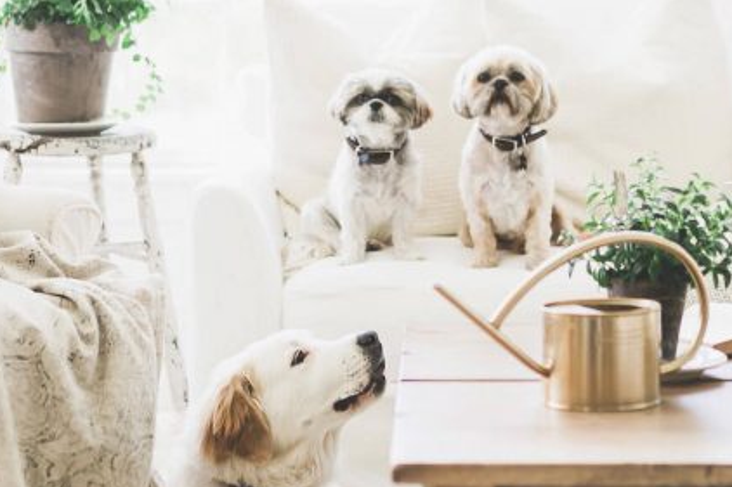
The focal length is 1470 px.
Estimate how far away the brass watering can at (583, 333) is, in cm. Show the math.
Edge pixels: (435, 294), (710, 294)
Physical size ≈ 31.0 cm
Size in the image = 710 − 435 = 275 px
Distance = focal length × physical size / size in the image = 1470 × 31.0 / 275 = 165.7 cm
